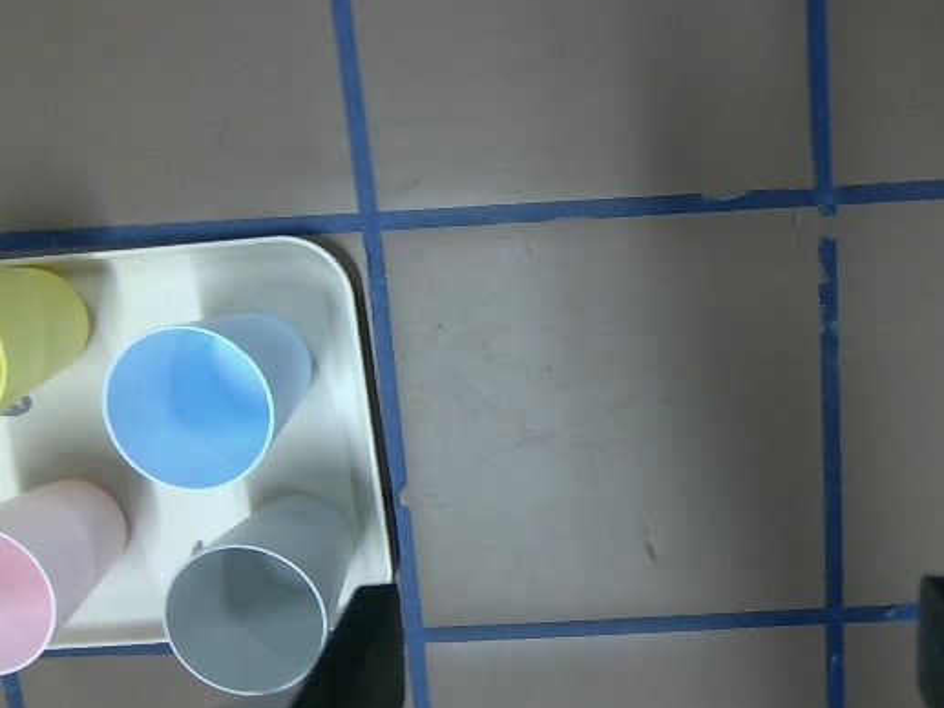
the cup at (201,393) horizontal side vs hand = left
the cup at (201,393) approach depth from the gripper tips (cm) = 28.0
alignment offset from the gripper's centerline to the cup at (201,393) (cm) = left: 21.7, down: 2.6
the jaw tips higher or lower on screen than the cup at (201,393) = lower
